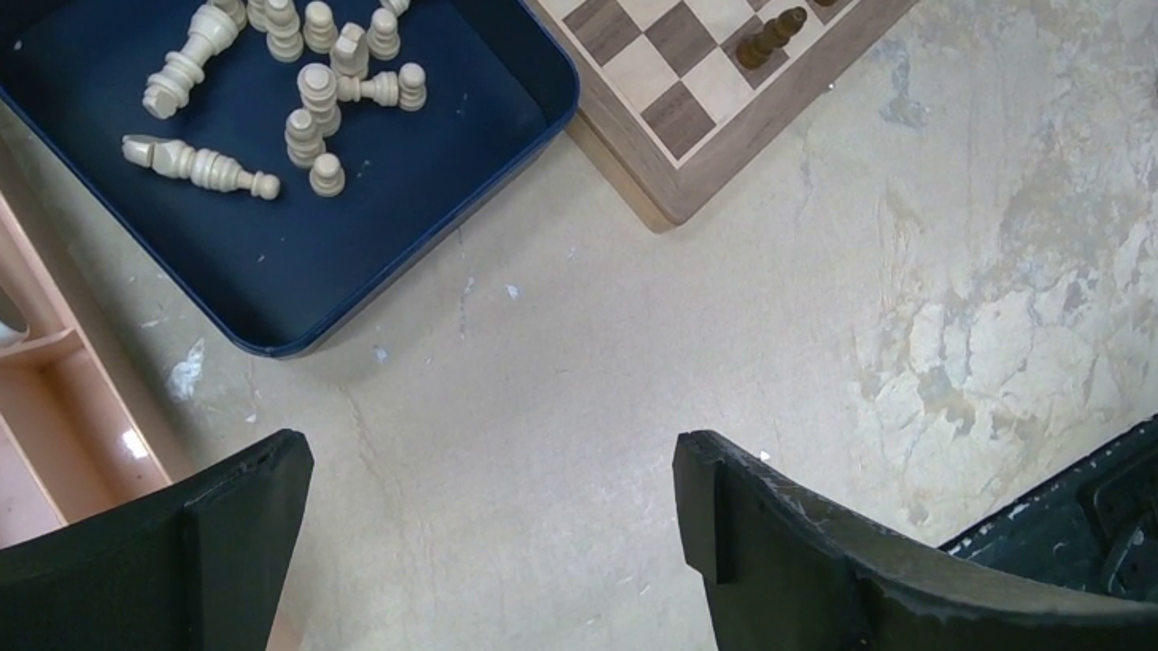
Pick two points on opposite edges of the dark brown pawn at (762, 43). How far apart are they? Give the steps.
Real size ≈ 4.1 cm
Endpoints: (740, 63), (803, 8)
Size in the image = √((803 - 740)² + (63 - 8)²) = 84 px
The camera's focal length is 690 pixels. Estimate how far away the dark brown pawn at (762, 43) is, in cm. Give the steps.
Depth = focal length · real size / size in the image = 690 · 4.1 / 84 = 33.7 cm
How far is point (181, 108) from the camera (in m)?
0.305
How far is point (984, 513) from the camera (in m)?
0.408
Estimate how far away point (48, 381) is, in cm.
27.0
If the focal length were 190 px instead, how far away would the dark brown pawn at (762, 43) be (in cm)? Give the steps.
Depth = focal length · real size / size in the image = 190 · 4.1 / 84 = 9.3 cm
